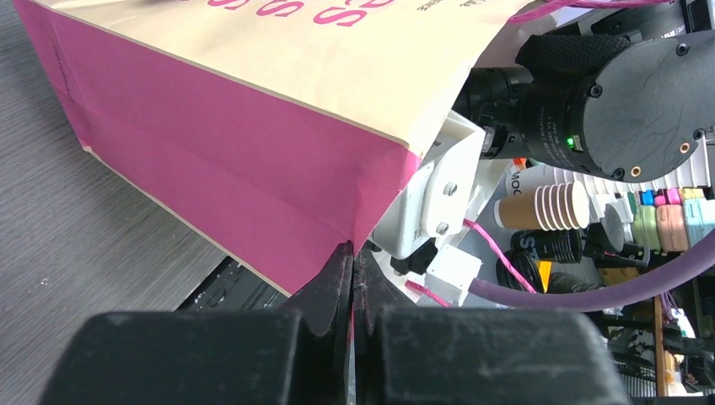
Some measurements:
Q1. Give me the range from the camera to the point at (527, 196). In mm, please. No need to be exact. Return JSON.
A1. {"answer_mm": 726}

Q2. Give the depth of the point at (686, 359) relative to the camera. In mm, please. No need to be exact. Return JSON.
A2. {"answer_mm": 2466}

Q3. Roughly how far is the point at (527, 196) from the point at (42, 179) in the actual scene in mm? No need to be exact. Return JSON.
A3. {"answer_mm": 734}

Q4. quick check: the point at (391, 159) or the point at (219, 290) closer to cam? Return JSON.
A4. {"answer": "point at (391, 159)"}

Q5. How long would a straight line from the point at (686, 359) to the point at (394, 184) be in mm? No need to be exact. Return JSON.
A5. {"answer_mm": 3414}

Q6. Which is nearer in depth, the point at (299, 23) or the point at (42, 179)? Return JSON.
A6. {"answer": "point at (299, 23)"}

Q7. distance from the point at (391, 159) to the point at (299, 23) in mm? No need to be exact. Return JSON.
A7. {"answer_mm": 85}

